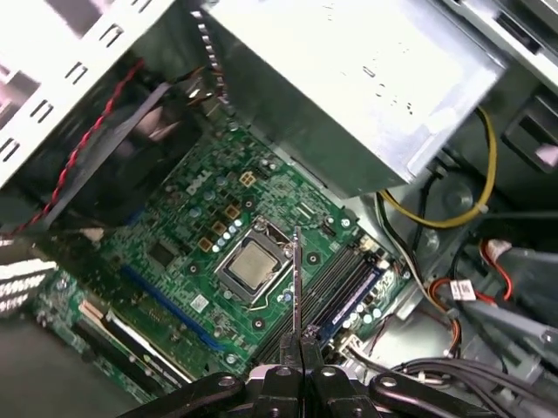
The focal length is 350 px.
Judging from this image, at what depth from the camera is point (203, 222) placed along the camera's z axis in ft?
1.003

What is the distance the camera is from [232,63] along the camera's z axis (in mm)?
207

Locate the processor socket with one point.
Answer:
(253,266)

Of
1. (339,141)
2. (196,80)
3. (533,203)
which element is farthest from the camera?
(533,203)

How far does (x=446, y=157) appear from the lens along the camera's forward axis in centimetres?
32.4

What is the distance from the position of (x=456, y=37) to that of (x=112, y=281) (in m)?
0.272

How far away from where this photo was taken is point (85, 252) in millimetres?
270

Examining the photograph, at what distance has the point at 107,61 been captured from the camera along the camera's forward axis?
150mm

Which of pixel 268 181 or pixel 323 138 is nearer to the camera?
pixel 323 138

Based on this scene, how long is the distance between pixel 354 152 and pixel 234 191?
144mm

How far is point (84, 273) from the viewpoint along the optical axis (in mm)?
243

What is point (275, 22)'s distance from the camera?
0.168 metres

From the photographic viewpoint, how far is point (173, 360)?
23.2 cm

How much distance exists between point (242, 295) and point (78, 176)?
0.177 m

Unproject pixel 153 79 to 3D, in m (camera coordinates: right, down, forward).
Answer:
(-0.062, -0.067, 0.172)

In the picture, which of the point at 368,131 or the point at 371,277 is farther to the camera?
the point at 371,277

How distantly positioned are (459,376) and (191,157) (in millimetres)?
273

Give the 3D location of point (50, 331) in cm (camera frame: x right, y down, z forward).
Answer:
(-19.9, 10.3, 29.8)
